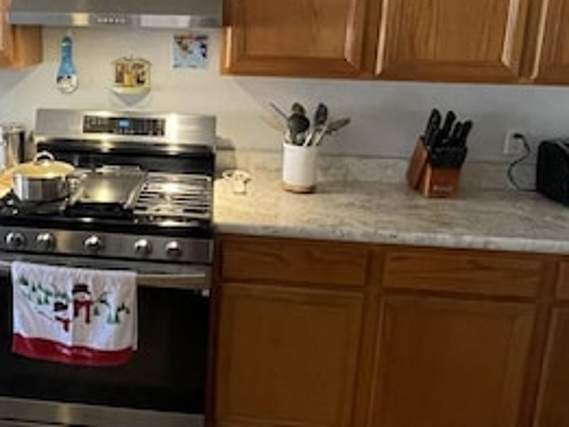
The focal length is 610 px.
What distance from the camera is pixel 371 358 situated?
234 centimetres

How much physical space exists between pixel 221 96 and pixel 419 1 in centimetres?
85

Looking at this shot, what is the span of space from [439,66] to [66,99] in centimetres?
151

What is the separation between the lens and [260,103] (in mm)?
2610

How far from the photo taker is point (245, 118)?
2621mm

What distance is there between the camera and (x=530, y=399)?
2442 mm

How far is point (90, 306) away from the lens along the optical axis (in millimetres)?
2014

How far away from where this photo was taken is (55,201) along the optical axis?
2.06 meters

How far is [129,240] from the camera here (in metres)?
1.99

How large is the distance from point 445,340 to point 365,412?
38 centimetres

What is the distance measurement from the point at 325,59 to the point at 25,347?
1496 mm

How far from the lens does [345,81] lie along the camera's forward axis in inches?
103

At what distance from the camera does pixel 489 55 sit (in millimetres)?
2375

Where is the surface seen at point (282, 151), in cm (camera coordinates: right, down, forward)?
(-3, -27, 265)

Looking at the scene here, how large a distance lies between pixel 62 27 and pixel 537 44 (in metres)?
1.75

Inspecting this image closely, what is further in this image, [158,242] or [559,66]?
[559,66]

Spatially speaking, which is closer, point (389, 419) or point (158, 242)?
point (158, 242)

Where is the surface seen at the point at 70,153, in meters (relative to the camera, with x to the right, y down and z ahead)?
(-0.92, -0.26, 2.51)

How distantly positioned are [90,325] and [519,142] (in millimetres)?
1870

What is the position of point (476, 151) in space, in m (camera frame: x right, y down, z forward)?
(0.76, -0.28, 2.77)
